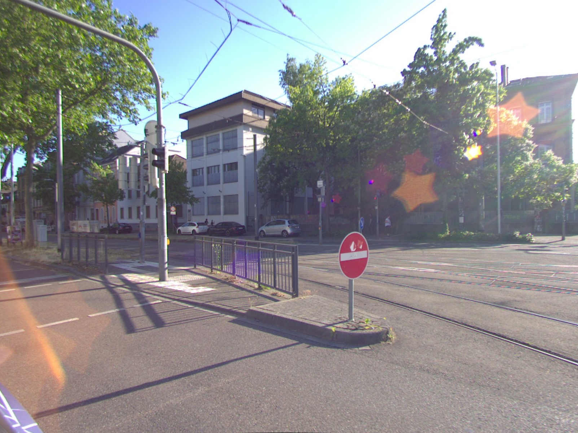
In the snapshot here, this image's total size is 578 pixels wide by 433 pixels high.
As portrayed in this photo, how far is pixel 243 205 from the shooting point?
135 feet

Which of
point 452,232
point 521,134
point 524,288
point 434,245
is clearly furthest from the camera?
point 521,134

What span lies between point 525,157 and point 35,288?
1183 inches

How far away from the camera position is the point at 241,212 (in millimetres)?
41250

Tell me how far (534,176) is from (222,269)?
25.3 meters

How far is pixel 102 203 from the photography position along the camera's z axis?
55.9 meters

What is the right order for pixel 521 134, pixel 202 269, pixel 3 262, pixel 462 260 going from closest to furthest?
pixel 202 269 < pixel 462 260 < pixel 3 262 < pixel 521 134

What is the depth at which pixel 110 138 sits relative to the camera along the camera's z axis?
40.4 meters

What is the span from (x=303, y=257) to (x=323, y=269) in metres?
3.56

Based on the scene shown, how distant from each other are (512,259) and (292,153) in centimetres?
1770

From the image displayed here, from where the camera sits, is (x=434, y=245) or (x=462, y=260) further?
(x=434, y=245)

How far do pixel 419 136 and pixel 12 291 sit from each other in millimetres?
23676

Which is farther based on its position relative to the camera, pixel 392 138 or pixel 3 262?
pixel 392 138

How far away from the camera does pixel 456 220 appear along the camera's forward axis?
89.2 feet

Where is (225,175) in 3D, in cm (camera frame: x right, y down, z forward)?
(-756, -477, 4311)

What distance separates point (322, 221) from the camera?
3452 cm

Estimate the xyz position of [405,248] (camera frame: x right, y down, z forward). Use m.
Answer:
(5.60, 1.48, 17.35)

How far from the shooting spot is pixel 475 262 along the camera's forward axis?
38.2 ft

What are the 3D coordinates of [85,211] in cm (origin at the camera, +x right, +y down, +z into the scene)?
(-3983, -89, 7005)

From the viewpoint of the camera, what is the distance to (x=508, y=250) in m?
15.0

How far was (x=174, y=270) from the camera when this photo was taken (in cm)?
1030

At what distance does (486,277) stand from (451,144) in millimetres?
15574

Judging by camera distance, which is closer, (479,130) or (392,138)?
(479,130)
